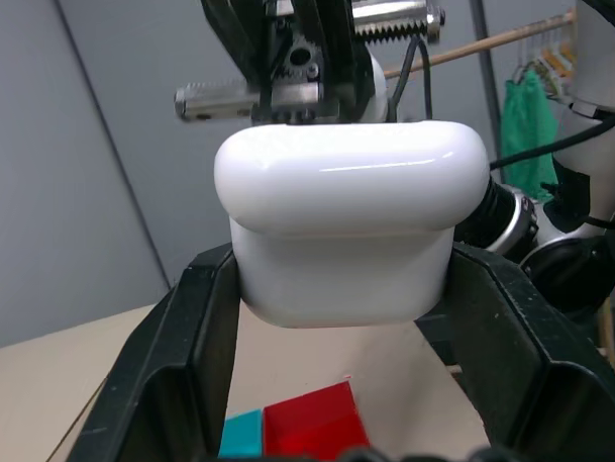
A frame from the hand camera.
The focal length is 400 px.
[request] Not the pixel distance, the real one: how far is the surface at (330, 318) from the surface at (501, 204)?
Options: 7.8 cm | 13.6 cm | 4.5 cm | 23.7 cm
[reply] 23.7 cm
[request] Which one is more distant from the lens: the surface at (330, 318) or the surface at (501, 204)?
Options: the surface at (501, 204) | the surface at (330, 318)
[reply] the surface at (501, 204)
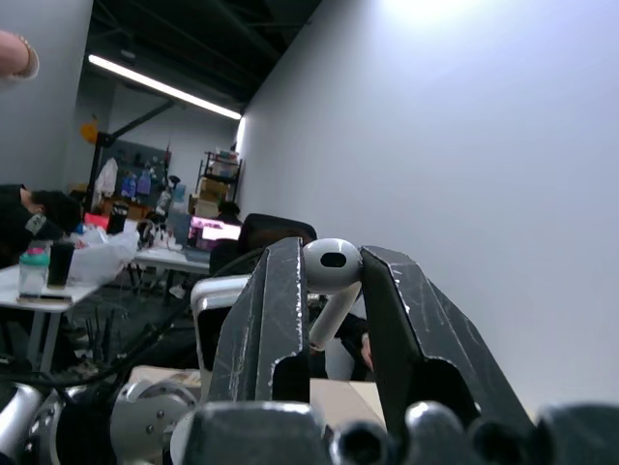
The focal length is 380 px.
[request] Not the pixel distance, the real one: how far is the surface at (324, 340) from the surface at (302, 298)?
Options: 6.3 cm | 9.9 cm
[reply] 6.3 cm
[request] Which one is more distant from the lens: the surface at (61, 243) or the surface at (292, 339)?
Options: the surface at (292, 339) | the surface at (61, 243)
[reply] the surface at (61, 243)
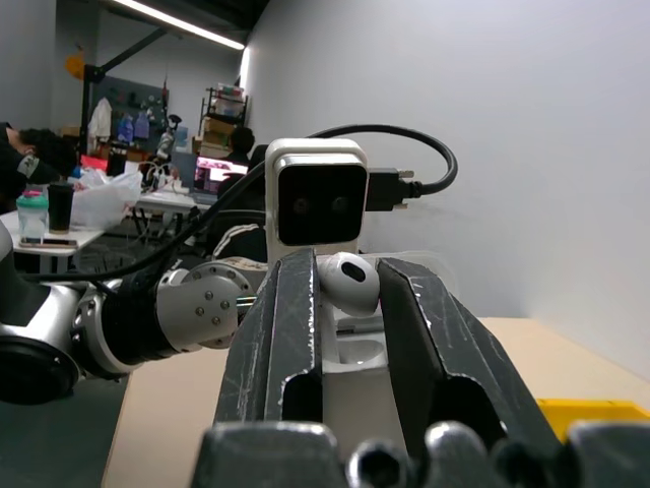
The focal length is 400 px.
[request] Not the pixel distance, the real one: how far is the surface at (254, 315) from the surface at (228, 327)?
Options: 19.4 cm | 12.2 cm | 31.0 cm
[reply] 19.4 cm
[request] Which one is more distant from the lens: the surface at (254, 315) or the surface at (228, 327)?
Options: the surface at (254, 315) | the surface at (228, 327)
[reply] the surface at (228, 327)
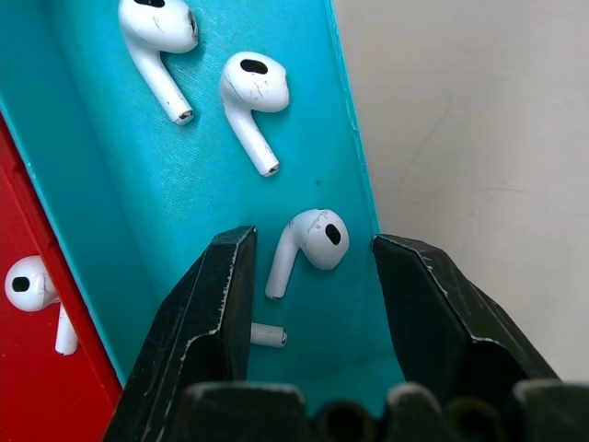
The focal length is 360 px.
[request] Not the pixel distance, the real one: how far is the surface at (297, 268) from the surface at (200, 202)?
Options: 2.0 cm | 3.5 cm | 1.1 cm | 0.7 cm
[reply] 3.5 cm
